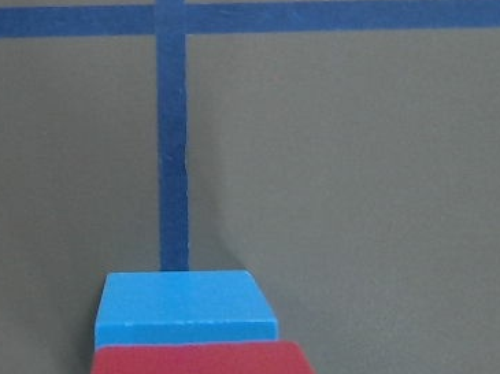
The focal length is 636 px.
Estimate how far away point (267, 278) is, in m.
0.22
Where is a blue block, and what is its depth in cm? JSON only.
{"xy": [186, 307], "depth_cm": 18.0}
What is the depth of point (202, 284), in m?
0.20
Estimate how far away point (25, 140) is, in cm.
21.4
